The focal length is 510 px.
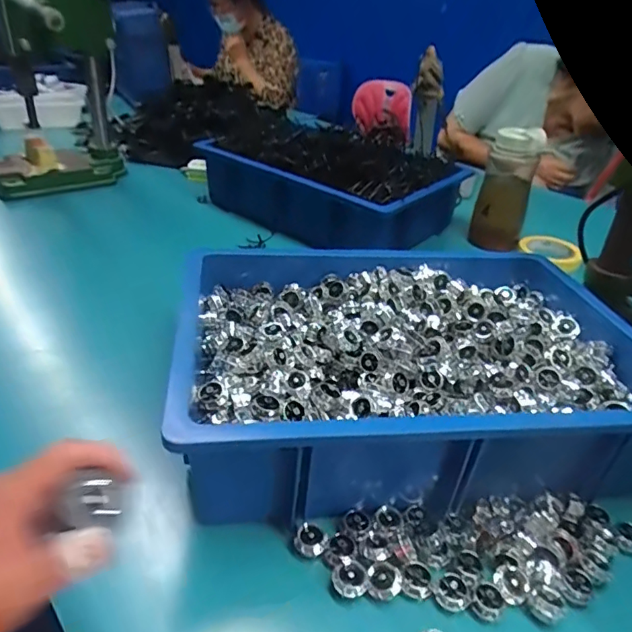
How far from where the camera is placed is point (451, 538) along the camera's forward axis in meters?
0.399

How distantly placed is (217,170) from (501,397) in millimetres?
713

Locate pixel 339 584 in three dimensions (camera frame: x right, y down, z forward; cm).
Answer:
(1.6, 18.9, 35.7)

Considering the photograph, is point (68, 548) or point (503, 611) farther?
point (503, 611)

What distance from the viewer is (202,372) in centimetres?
51.7

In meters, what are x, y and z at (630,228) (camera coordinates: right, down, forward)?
(0.374, -0.104, 0.602)

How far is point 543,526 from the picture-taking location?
1.309 feet

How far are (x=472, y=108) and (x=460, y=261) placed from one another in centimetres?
103.3

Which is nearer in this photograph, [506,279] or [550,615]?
[550,615]

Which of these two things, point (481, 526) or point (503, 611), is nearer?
point (503, 611)

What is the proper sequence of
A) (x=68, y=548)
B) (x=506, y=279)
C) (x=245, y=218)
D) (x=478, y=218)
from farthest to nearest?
(x=245, y=218), (x=478, y=218), (x=506, y=279), (x=68, y=548)

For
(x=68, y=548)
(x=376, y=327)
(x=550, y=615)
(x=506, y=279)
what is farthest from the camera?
(x=506, y=279)

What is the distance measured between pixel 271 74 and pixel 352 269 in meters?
1.816

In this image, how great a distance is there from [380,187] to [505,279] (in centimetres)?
29.1

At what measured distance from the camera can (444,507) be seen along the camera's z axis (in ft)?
1.351

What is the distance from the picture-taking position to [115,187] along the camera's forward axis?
124.1 cm

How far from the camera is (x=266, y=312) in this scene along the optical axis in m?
0.555

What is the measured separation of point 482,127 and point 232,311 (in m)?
1.233

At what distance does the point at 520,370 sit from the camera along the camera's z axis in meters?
0.498

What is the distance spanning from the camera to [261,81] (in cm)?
214.3

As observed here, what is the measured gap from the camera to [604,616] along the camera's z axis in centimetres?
36.0

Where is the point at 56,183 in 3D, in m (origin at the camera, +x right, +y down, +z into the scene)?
(-0.629, -0.321, 1.232)

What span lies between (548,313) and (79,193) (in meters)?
1.124
